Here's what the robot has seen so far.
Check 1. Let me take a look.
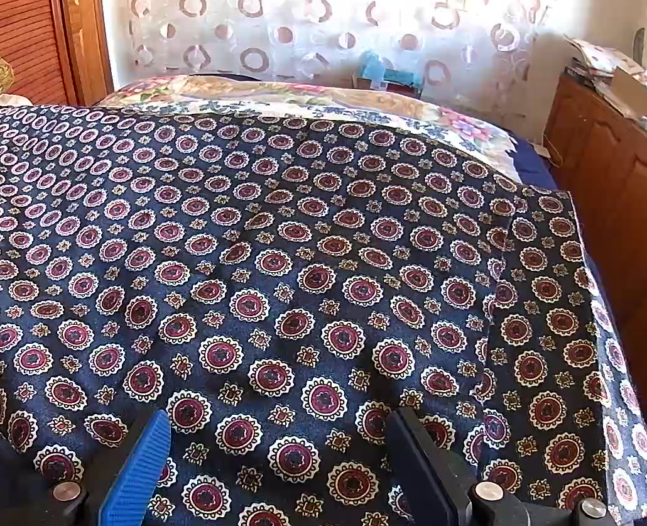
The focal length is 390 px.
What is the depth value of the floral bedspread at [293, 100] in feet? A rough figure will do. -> From the viewpoint of this photo, the floral bedspread at [293, 100] is 4 ft away.
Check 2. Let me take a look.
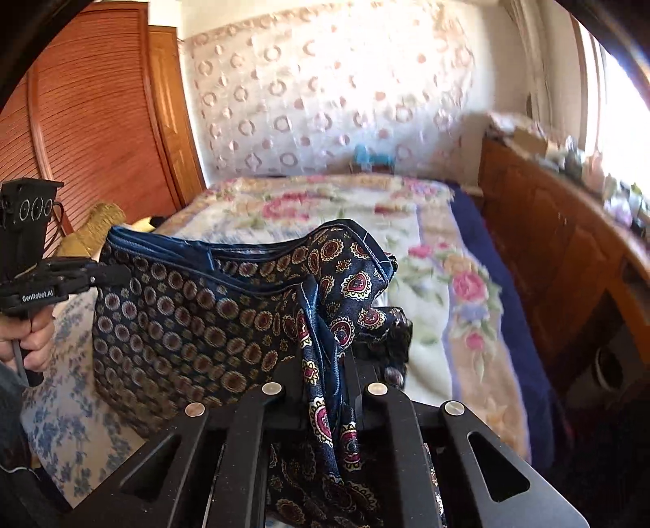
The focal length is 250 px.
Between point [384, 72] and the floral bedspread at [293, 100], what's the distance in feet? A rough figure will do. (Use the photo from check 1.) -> The segment joining point [384, 72] and the floral bedspread at [293, 100] has a length of 3 ft.
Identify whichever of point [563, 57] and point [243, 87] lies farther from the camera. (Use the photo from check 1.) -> In terms of distance to the camera, between point [563, 57] and point [243, 87] the larger belongs to point [563, 57].
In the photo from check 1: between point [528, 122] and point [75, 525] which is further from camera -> Between point [75, 525] and point [528, 122], the one that lies farther from the camera is point [528, 122].
